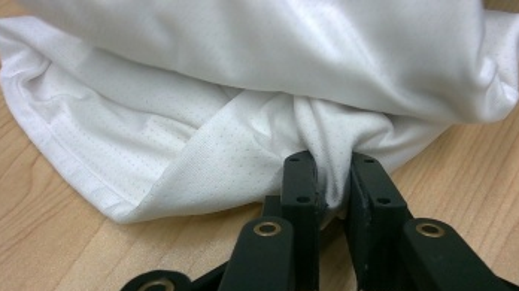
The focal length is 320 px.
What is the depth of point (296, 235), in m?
0.074
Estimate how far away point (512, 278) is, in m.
0.101
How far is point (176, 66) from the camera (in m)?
0.094
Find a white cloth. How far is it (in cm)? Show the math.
Pixel: (169, 93)
Endpoints: (12, 111), (509, 111)
Apparent span = 509 - 12 = 497 px
Real span ≈ 16.6 cm
Depth = focal length · real span / apparent span = 320 · 16.6 / 497 = 10.7 cm
